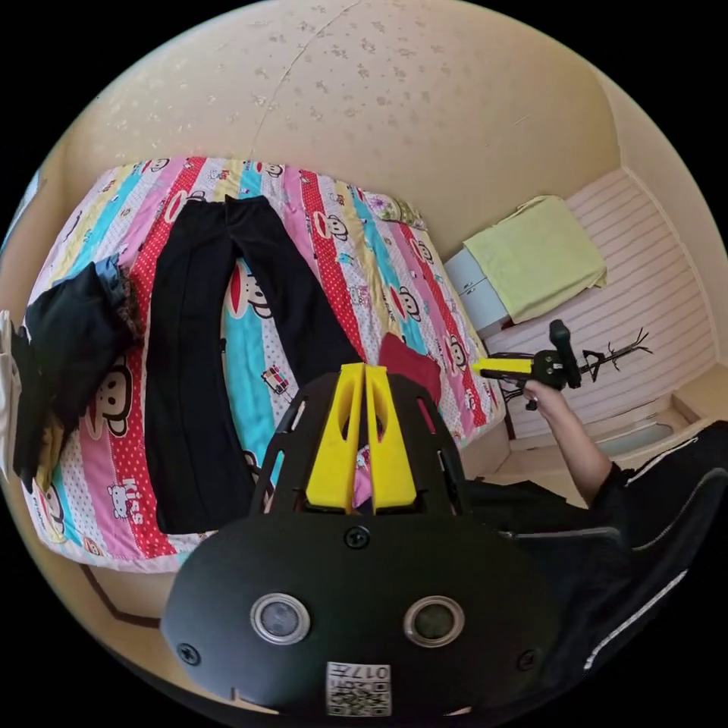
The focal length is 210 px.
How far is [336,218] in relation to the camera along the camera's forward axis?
798mm

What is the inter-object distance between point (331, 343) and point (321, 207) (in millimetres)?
688

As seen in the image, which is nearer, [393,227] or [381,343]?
[381,343]

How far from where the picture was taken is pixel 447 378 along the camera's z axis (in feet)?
2.656

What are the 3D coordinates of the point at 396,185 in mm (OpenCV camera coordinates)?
(185, -1172, 1035)

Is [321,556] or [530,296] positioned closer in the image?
[321,556]

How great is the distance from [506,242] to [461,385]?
1530mm

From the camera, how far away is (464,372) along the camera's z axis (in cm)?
88.5

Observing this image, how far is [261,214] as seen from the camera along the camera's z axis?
1.891ft

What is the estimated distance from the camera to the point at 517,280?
4.635 ft

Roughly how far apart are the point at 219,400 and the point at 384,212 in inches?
46.37

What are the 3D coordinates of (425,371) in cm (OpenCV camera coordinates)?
(19.1, -0.1, 67.8)

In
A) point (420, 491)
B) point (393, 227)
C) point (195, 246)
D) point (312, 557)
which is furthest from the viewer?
point (393, 227)

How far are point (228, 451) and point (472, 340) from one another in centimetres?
109.0

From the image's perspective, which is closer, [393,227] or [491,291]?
[393,227]

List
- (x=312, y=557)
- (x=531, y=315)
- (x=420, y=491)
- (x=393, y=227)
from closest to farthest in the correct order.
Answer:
(x=312, y=557) → (x=420, y=491) → (x=393, y=227) → (x=531, y=315)

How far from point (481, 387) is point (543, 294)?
3.835 ft

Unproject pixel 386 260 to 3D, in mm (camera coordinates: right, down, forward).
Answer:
(87, -497, 878)

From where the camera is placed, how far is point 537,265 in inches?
50.32

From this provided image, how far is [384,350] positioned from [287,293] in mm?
340

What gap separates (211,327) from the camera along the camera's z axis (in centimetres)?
40.2

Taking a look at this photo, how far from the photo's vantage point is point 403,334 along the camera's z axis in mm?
761

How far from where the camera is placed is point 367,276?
0.763m
